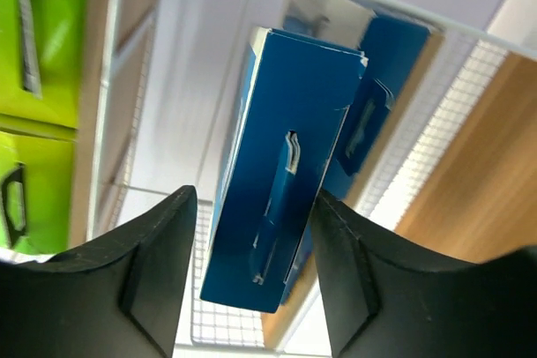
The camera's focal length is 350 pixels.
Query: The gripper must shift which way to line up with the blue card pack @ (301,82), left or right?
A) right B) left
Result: A) right
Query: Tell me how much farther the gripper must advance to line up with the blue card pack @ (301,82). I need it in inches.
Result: 0.3 in.
